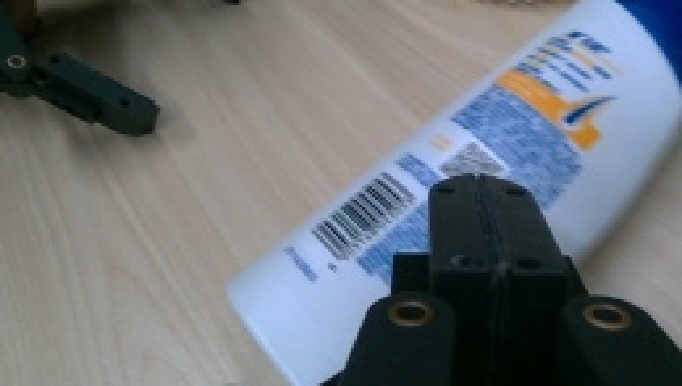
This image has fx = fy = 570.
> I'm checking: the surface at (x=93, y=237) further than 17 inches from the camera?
No.
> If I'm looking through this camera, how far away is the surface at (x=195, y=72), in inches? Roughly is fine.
10 inches.
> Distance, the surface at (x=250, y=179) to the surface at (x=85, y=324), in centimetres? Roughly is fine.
7 centimetres.
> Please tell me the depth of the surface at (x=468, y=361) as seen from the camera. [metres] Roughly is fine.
0.08 metres.
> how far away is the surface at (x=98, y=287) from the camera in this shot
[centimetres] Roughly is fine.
21 centimetres.
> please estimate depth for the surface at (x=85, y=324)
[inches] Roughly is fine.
8 inches.
